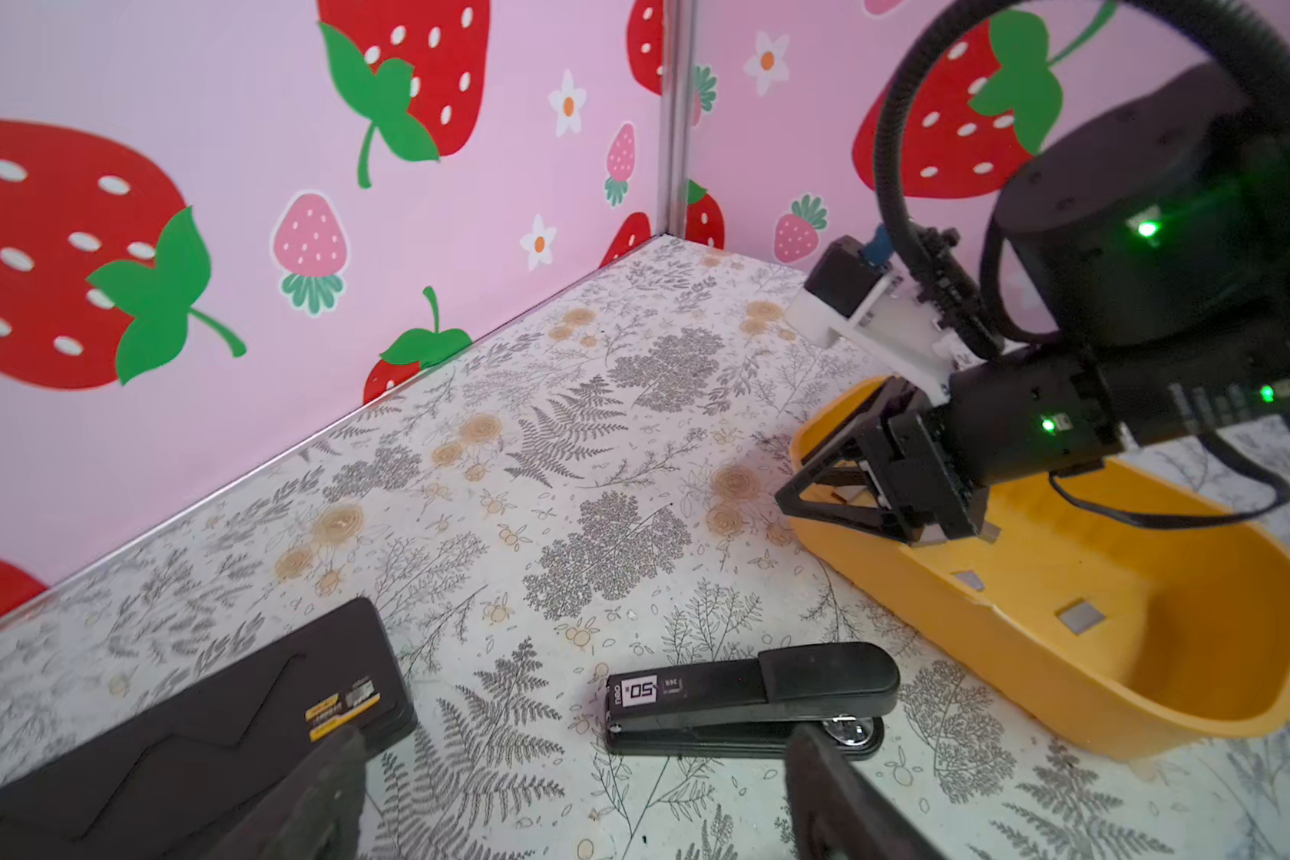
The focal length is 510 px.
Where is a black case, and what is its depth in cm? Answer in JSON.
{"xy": [121, 811], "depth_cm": 26.2}
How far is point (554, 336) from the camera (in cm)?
60.7
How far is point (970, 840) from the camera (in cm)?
25.3
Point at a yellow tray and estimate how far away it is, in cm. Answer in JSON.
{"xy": [1176, 683], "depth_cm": 27.7}
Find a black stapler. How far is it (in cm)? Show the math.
Pixel: (731, 709)
Edges: (606, 698), (895, 700)
Size in pixels = √((895 - 606)² + (700 - 698)²) = 289 px
Actual size ≈ 14.1 cm
Distance from the camera = focal length × actual size / size in pixels = 510 × 14.1 / 289 = 24.9 cm
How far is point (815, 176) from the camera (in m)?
0.674
